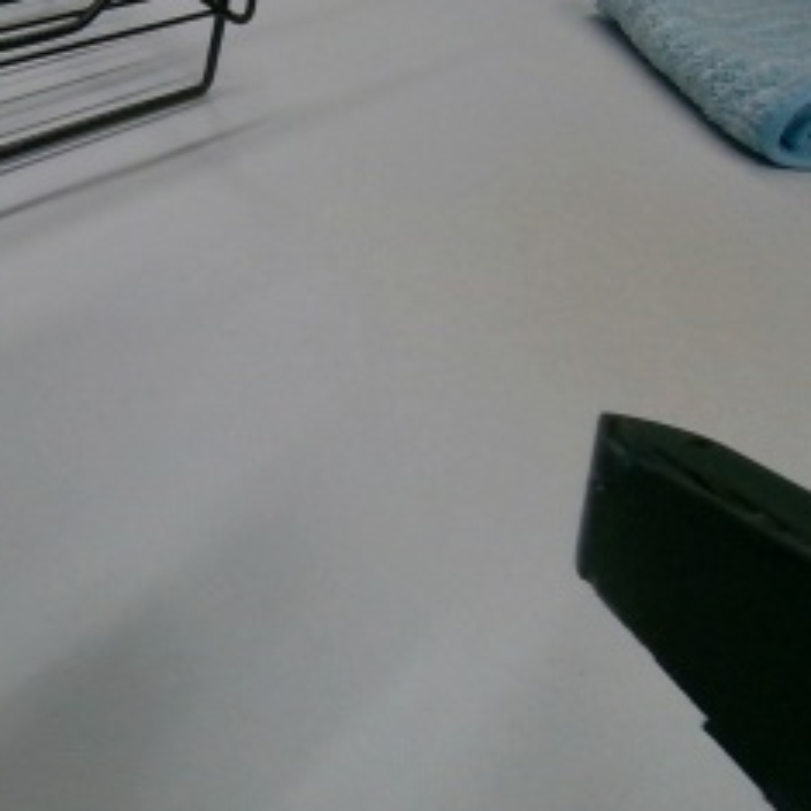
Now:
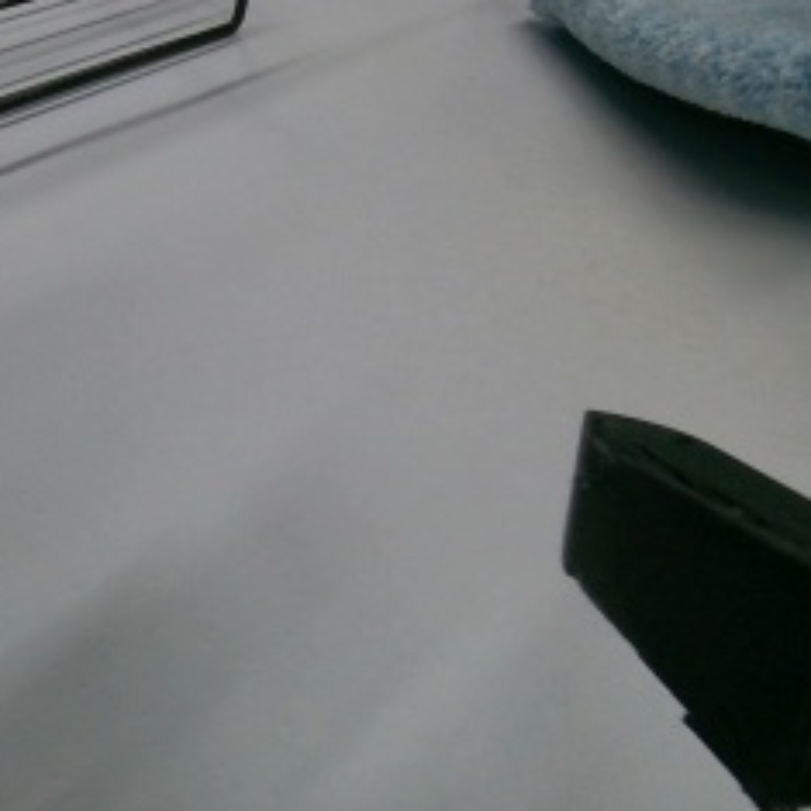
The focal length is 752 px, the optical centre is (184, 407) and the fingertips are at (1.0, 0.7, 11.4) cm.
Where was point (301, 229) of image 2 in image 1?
[269, 278]
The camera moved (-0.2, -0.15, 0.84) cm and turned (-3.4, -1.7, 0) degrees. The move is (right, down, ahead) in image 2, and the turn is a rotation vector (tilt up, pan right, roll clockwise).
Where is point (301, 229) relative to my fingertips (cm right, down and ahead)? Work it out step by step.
Same point in image 1: (269, 278)
Lens distortion: small
With the camera's turn undone = (269, 278) rotated by (3.4, 1.7, 0) degrees = (293, 231)
Disparity in x = 293 - 301 = -8 px, too small to triangulate
Estimated depth ≈ 21.1 cm
Right of the camera = (x - centre x) · depth / focal length = (301 - 184) · 21.1 / 752 = 3.3 cm
Down from the camera = (y - centre y) · depth / focal length = (229 - 407) · 21.1 / 752 = -5.0 cm
From the fingertips = (right, down, depth) - fingertips = (3.3, -5.0, 21.1) - (1.0, 0.7, 11.4) = (2.3, -5.7, 9.7) cm
Would the fingertips close on that exact spot? no
